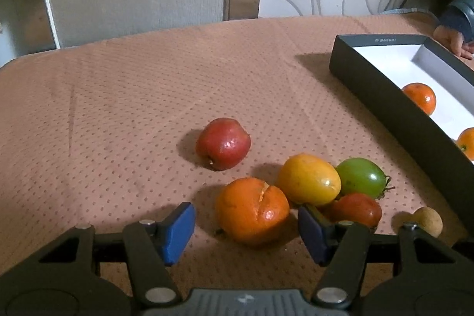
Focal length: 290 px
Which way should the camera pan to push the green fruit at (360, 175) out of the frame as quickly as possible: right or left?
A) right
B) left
B) left
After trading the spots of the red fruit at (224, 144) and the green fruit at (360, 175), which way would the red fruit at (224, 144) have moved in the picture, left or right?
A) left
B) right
B) right
